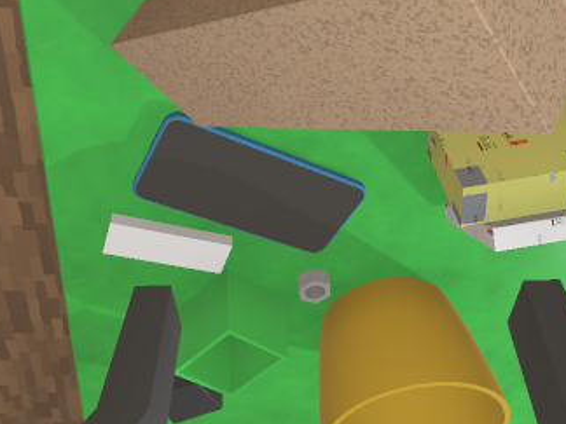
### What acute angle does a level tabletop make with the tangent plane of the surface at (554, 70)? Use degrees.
Roughly 45°.

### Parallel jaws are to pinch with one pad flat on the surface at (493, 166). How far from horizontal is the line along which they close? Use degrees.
Roughly 0°.

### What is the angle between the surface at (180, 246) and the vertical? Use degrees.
Roughly 89°.

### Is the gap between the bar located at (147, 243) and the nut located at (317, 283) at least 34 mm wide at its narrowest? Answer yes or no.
Yes.

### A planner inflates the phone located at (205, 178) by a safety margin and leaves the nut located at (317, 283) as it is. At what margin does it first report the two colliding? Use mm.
Roughly 25 mm.

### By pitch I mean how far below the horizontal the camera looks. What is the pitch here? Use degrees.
Roughly 47°.

